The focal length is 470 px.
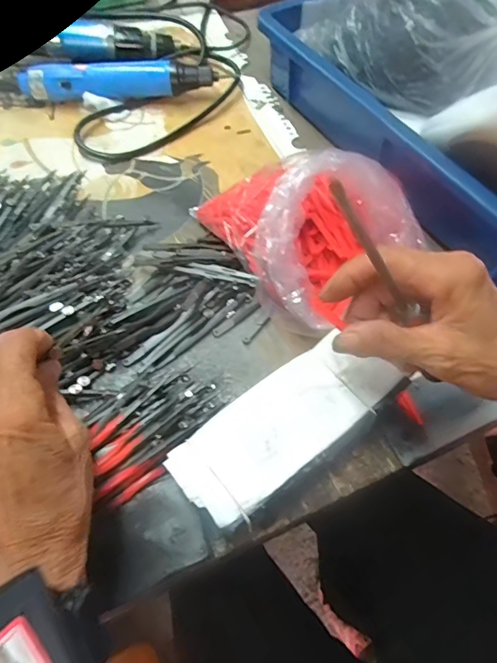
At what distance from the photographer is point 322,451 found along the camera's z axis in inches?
11.22

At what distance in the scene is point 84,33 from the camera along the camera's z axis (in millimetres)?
522

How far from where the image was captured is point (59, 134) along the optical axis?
49.0 centimetres

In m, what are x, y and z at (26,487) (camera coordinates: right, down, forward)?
(-0.102, 0.072, 0.217)

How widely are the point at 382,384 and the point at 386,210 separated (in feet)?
0.460

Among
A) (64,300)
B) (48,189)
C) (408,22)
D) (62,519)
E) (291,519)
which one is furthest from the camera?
(48,189)

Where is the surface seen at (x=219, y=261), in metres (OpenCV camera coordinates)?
(-0.024, -0.058, 0.387)

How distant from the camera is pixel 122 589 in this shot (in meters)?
0.275

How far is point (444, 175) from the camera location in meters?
0.370

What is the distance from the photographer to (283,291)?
35.0 cm

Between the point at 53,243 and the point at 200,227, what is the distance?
0.419 feet

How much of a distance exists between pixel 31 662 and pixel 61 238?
0.957ft

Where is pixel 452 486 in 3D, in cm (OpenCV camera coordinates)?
(42.8, 32.4, 98.4)

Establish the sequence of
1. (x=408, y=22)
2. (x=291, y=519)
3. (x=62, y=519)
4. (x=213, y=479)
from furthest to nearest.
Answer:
1. (x=408, y=22)
2. (x=291, y=519)
3. (x=213, y=479)
4. (x=62, y=519)

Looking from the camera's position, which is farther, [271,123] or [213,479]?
[271,123]

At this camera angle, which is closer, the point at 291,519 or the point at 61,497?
the point at 61,497

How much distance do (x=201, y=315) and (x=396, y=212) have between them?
0.171 meters

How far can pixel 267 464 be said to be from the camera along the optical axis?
0.281m

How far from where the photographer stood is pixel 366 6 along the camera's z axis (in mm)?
428

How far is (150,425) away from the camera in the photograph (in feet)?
1.001

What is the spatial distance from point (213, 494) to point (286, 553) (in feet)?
2.272

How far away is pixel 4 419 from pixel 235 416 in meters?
0.133

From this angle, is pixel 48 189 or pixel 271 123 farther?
pixel 271 123
